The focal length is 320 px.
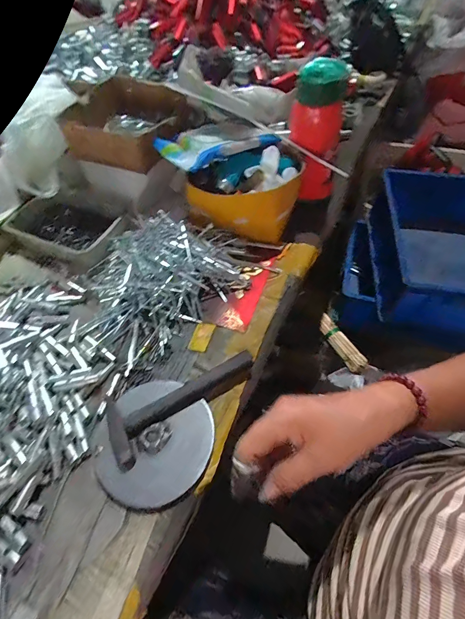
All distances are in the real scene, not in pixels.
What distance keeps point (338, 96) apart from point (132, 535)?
61.2 centimetres

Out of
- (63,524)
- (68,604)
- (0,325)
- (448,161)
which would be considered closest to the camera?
(68,604)

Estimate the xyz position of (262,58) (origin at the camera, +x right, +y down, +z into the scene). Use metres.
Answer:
(0.074, -0.621, 0.793)

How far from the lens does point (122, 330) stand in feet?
1.42

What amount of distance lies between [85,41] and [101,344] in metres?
1.01

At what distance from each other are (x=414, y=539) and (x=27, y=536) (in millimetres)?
340

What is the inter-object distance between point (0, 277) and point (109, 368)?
26.6cm

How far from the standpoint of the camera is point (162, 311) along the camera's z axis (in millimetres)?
438

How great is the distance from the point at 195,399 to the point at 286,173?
36.4 cm

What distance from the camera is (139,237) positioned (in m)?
0.47

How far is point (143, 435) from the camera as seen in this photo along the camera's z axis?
34.0 centimetres

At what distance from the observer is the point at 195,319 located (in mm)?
442

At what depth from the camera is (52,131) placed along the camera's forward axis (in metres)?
0.53

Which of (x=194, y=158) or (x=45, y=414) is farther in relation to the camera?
(x=194, y=158)

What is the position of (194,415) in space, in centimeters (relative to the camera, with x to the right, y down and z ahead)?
(-4.2, 11.7, 35.5)

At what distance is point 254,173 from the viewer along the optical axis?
48.1 centimetres

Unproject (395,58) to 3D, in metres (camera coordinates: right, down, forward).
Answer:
(0.598, -0.919, 1.174)

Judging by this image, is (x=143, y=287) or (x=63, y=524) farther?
(x=143, y=287)

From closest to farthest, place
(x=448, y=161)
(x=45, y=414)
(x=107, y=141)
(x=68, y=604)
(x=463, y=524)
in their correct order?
1. (x=463, y=524)
2. (x=68, y=604)
3. (x=45, y=414)
4. (x=107, y=141)
5. (x=448, y=161)

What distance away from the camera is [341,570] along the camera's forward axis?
0.34 meters

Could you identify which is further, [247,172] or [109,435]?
[247,172]

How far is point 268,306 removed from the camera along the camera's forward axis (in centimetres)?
44.2

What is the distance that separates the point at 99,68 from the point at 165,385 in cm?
88.8
